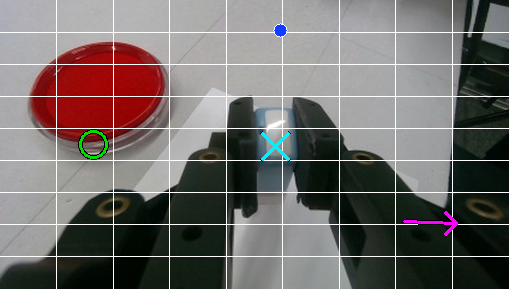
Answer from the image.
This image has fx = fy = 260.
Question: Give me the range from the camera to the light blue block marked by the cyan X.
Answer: ~3.9 inches

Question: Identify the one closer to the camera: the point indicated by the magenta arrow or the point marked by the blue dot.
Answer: The point indicated by the magenta arrow

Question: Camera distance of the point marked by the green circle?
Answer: ~5.6 inches

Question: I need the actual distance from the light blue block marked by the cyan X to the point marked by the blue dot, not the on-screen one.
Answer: ~6.1 inches

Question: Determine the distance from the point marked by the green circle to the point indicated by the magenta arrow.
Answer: ~6.3 inches

